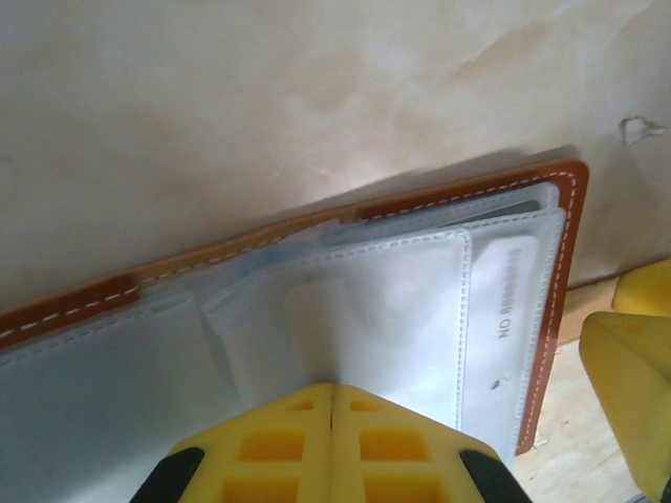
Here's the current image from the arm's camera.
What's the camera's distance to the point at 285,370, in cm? 9
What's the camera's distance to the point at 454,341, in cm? 9
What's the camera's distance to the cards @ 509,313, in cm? 10
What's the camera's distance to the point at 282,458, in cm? 7
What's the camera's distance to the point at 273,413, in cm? 8
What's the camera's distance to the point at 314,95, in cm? 7
